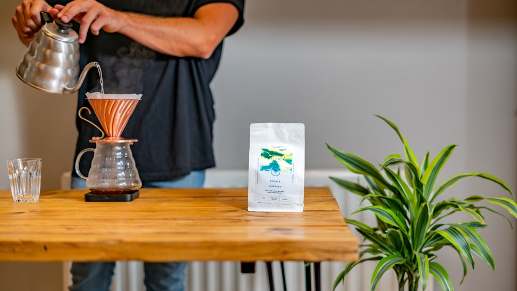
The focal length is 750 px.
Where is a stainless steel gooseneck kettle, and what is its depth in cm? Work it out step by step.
Pixel: (53, 59)
Opposite edges: (48, 13), (54, 93)
Size in the image = sqrt((54 - 48)^2 + (93 - 13)^2) = 80 px
Actual size: about 17.6 cm
Depth = focal length * actual size / size in the image = 750 * 17.6 / 80 = 165.0 cm
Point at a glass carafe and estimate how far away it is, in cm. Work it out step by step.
Pixel: (111, 167)
Opposite edges: (90, 140), (132, 191)
Size in the image = sqrt((132 - 90)^2 + (191 - 140)^2) = 66 px
Actual size: about 14.4 cm
Depth = focal length * actual size / size in the image = 750 * 14.4 / 66 = 163.6 cm
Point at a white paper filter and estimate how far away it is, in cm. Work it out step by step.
Pixel: (112, 96)
Opposite edges: (86, 95), (141, 97)
Size in the image = sqrt((141 - 86)^2 + (97 - 95)^2) = 55 px
Actual size: about 11.8 cm
Depth = focal length * actual size / size in the image = 750 * 11.8 / 55 = 160.9 cm
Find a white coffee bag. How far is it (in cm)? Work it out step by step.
Pixel: (276, 167)
Opposite edges: (274, 211), (278, 123)
Size in the image = sqrt((278 - 274)^2 + (211 - 123)^2) = 88 px
Actual size: about 18.0 cm
Depth = focal length * actual size / size in the image = 750 * 18.0 / 88 = 153.4 cm
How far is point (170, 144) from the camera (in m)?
1.97
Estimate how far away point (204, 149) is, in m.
1.99
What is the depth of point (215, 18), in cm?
192.9
